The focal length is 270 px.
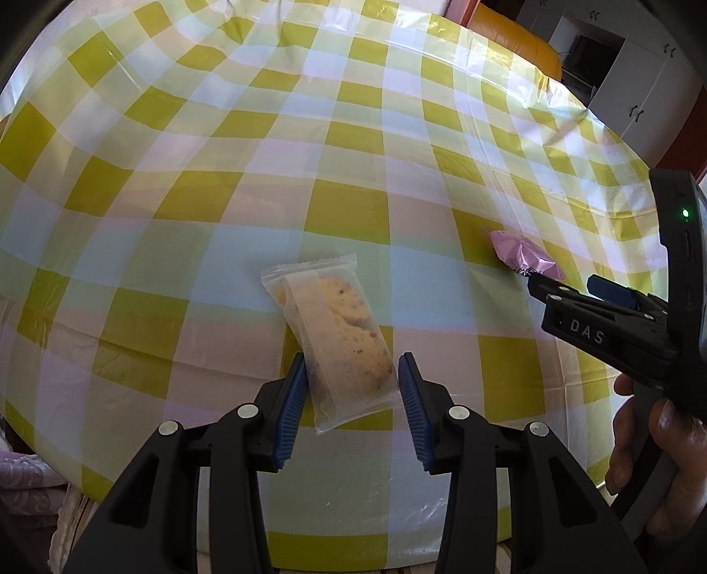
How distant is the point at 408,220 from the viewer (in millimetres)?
192

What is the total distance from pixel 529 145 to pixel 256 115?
15.70 inches

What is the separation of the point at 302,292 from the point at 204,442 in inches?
3.36

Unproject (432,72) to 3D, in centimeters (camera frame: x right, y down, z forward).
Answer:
(12.2, -35.0, 31.0)

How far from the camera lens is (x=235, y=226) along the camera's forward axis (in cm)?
15.9

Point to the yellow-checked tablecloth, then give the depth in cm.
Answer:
[309, 132], 22.8 cm

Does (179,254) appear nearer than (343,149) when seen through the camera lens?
Yes

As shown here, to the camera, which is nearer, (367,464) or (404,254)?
(367,464)

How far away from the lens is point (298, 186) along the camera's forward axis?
0.615 ft

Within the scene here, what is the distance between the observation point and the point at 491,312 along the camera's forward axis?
6.63 inches

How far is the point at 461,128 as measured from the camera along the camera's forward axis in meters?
0.298

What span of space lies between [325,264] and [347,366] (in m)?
0.059

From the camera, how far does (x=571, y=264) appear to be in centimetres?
22.7

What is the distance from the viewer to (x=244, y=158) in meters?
0.193

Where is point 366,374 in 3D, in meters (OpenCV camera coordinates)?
(0.005, 0.037, 0.121)

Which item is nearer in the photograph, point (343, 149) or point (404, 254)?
point (404, 254)

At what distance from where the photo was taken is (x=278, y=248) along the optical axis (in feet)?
0.516

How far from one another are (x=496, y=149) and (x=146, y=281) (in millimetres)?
410
